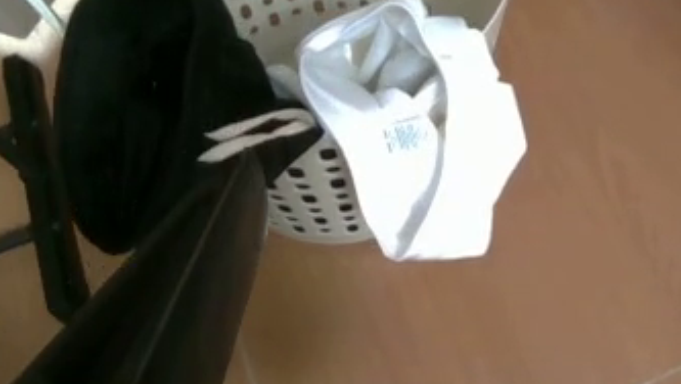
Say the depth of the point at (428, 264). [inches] Somewhere near 33.0 in.
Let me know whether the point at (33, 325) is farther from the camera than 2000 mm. no
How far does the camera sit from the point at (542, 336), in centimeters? Somewhere near 77.5 cm.
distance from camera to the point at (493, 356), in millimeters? Estimated at 773 mm.
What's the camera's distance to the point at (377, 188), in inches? The point at (377, 188) sits about 21.1 in away.
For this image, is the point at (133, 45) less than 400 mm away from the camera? no
